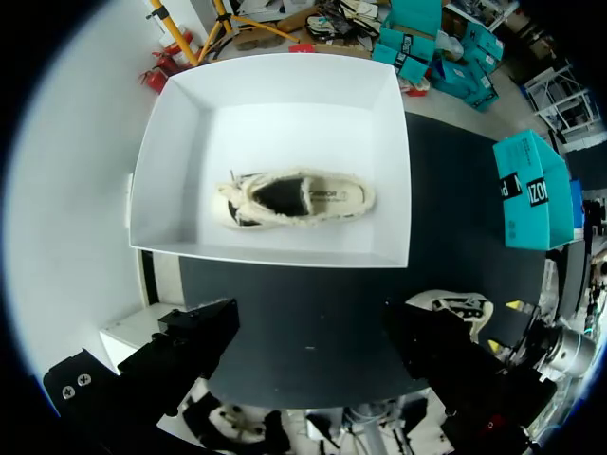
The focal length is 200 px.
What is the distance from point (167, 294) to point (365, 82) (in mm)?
1537

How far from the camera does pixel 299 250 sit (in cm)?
34.0

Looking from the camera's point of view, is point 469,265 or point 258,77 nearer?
point 258,77

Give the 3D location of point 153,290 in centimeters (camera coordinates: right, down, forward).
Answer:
(-112.1, 41.0, 107.1)

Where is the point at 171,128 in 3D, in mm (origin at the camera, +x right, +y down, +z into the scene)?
(-249, -189, 260)

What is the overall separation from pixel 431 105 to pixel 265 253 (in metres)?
1.565

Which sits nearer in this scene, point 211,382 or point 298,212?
point 298,212

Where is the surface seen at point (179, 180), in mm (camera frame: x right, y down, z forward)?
(-254, -103, 323)

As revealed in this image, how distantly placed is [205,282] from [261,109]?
1.174ft

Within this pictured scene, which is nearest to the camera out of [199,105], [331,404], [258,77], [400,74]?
[258,77]

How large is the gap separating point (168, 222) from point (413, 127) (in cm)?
52.6

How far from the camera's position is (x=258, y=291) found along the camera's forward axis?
345 millimetres

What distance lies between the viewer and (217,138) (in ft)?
1.111

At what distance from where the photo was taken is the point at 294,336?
1.136 ft

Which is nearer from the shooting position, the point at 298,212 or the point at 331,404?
the point at 298,212

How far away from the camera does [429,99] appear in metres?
1.054

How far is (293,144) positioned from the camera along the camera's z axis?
339 mm

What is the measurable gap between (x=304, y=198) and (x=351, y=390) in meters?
0.427

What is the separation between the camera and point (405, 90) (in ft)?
3.387

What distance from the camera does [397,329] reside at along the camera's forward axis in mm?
85

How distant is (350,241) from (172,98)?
423 mm

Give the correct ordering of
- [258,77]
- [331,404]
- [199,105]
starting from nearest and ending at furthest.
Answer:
1. [258,77]
2. [199,105]
3. [331,404]

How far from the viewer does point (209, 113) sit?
13.29 inches
